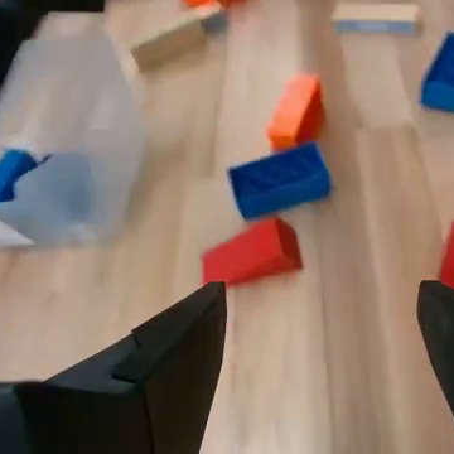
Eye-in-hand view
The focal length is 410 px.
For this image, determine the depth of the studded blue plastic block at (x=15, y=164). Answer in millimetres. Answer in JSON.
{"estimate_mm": 295}
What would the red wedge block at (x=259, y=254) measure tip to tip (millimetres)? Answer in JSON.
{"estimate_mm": 62}
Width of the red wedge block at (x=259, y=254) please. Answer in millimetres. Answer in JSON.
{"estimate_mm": 30}
